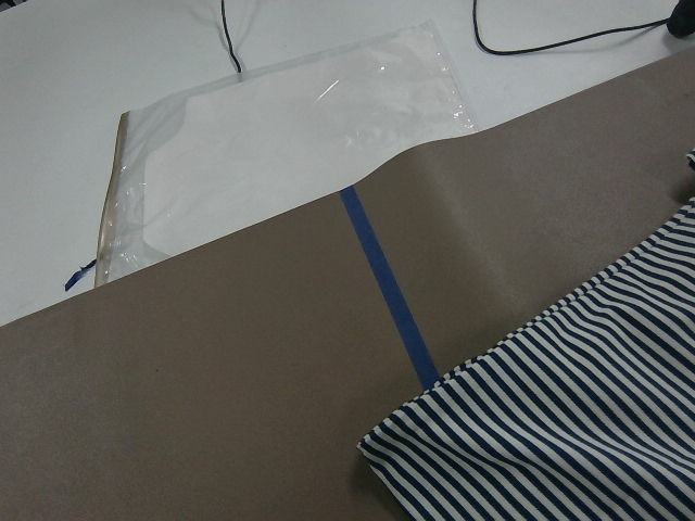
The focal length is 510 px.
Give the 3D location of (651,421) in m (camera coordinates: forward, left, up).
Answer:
(0.213, -0.128, -0.067)

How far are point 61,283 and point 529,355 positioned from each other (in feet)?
1.425

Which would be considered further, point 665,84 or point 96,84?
point 96,84

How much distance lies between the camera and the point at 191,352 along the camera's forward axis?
11.55 inches

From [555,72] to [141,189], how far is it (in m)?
0.422

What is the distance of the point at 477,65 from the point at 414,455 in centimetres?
41.2

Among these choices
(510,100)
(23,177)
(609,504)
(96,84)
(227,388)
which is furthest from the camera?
(96,84)

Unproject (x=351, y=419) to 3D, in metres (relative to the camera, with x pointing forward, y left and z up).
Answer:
(0.254, -0.002, -0.078)

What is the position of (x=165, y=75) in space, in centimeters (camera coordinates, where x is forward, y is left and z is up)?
(60.8, 22.0, 22.7)

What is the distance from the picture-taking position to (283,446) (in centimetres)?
25.5

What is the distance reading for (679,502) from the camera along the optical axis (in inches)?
7.49

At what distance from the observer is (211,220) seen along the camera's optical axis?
470 mm

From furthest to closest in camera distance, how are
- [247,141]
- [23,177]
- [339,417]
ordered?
[23,177]
[247,141]
[339,417]

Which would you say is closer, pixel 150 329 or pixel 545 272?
pixel 545 272

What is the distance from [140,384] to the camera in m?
0.290

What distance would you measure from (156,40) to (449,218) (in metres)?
0.534

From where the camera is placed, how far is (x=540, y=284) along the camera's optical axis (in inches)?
10.52

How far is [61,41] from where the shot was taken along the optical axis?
0.701 m

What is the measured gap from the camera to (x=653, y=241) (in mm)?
261

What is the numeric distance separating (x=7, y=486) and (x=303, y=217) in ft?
0.741

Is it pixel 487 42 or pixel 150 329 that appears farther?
pixel 487 42

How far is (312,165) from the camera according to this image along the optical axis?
0.481 meters

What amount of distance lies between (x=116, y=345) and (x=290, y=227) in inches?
5.03
